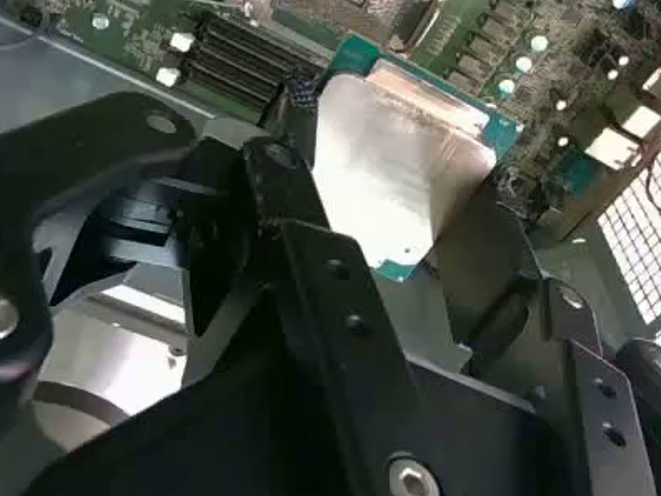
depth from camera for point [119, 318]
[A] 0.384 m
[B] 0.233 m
B
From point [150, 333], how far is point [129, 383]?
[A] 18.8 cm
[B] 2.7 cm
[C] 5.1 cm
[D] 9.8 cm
A
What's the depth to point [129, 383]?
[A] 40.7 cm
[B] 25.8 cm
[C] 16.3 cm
A
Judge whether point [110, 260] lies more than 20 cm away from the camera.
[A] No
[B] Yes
A
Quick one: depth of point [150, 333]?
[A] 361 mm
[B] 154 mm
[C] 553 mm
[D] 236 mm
D
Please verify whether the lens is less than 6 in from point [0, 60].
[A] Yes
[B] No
B
